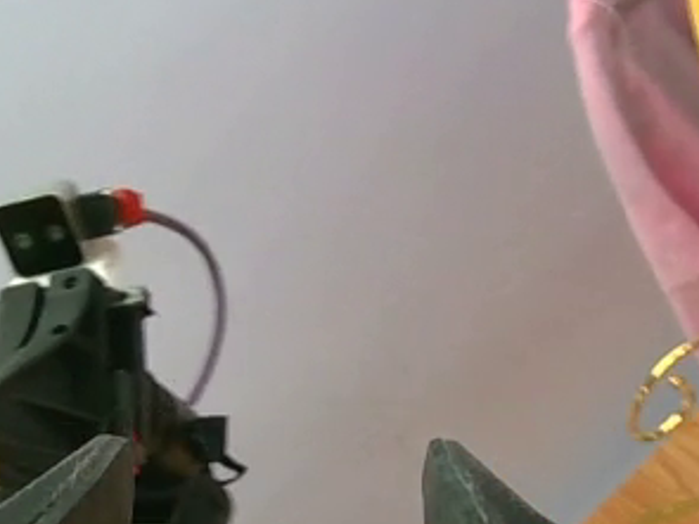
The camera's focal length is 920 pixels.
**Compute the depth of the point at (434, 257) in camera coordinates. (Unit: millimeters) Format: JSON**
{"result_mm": 942}

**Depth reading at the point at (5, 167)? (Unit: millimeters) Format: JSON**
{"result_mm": 855}

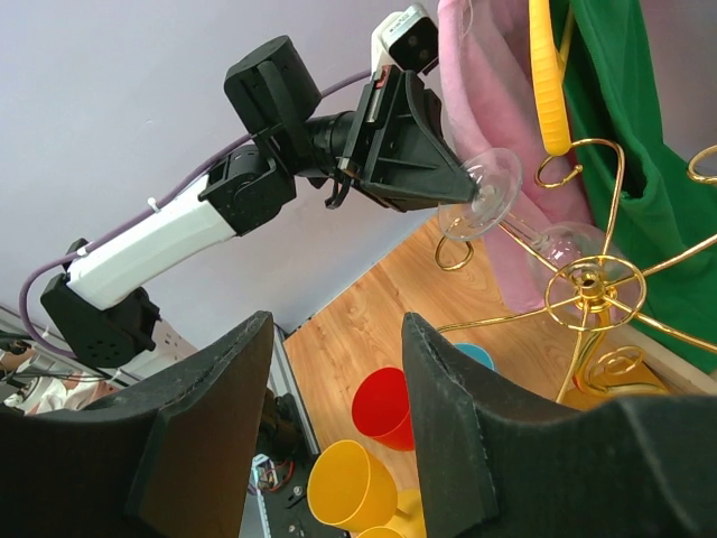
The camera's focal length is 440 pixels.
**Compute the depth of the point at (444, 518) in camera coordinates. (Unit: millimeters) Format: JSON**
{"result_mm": 84}

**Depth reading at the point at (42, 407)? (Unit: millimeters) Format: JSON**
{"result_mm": 955}

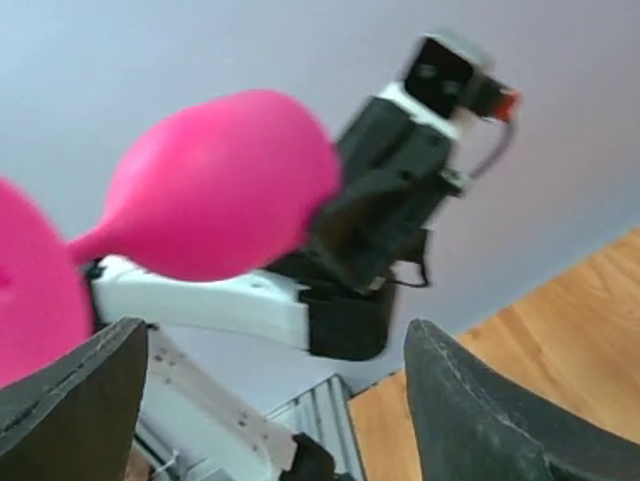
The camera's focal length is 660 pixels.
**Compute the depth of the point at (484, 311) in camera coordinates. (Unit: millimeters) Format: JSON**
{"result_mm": 969}

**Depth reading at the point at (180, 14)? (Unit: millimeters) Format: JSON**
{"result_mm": 782}

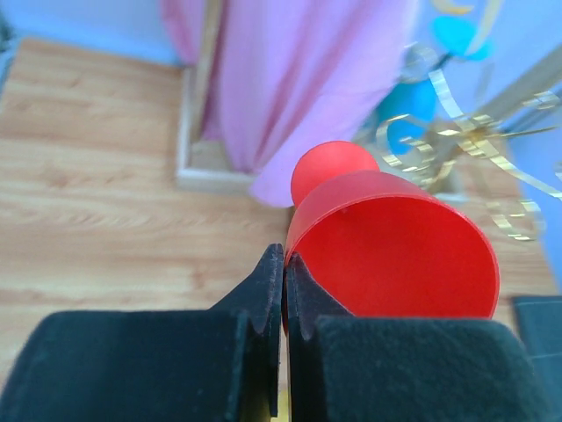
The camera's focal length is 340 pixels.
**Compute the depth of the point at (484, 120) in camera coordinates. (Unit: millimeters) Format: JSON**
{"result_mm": 346}

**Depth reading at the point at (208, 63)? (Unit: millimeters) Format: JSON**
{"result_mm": 444}

